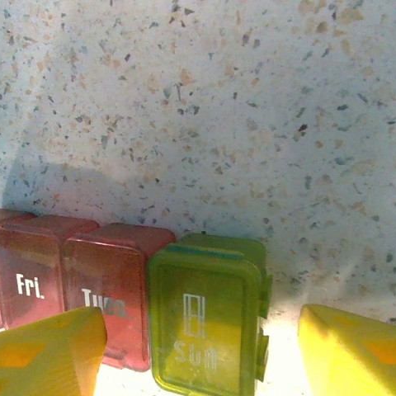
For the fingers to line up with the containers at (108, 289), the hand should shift 2.6 centimeters left.
